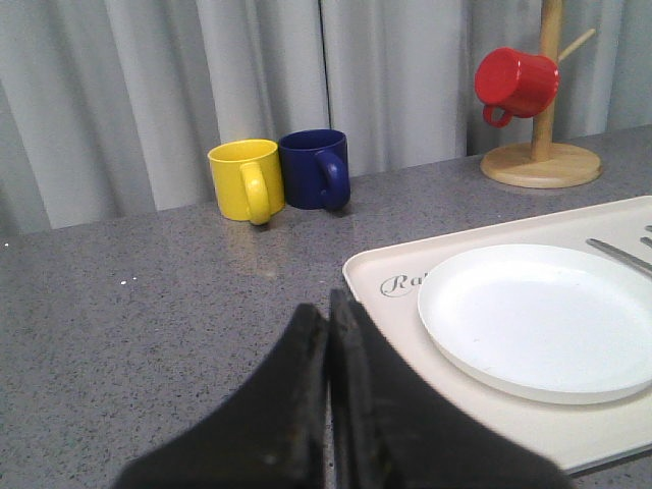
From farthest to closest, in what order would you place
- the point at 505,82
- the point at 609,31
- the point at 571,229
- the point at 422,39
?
the point at 609,31, the point at 422,39, the point at 505,82, the point at 571,229

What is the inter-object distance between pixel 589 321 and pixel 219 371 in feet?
0.945

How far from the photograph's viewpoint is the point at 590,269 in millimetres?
430

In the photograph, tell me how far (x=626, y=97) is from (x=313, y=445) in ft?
2.904

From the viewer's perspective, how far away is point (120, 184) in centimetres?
69.8

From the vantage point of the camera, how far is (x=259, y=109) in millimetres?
671

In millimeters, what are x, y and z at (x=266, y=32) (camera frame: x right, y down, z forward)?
(-78, -244, 645)

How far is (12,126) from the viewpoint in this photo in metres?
0.629

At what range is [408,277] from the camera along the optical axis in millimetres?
475

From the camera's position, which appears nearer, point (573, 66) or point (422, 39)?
point (422, 39)

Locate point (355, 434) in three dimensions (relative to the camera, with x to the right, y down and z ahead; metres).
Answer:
(0.005, 0.035, 0.082)

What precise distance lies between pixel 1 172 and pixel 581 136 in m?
0.830

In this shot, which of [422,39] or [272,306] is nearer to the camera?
[272,306]

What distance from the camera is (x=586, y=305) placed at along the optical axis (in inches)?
16.03

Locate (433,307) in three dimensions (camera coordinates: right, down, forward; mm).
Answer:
(89, 72, 419)

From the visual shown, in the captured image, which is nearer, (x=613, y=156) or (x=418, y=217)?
(x=418, y=217)

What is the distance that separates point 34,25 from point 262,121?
0.283m

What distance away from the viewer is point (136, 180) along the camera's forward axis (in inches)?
27.33

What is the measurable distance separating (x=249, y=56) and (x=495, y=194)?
14.01 inches

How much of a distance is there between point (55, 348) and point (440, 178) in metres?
0.495

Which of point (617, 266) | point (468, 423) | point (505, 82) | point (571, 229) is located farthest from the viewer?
point (505, 82)

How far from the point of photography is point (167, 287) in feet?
1.667

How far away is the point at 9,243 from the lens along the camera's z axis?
0.645 meters
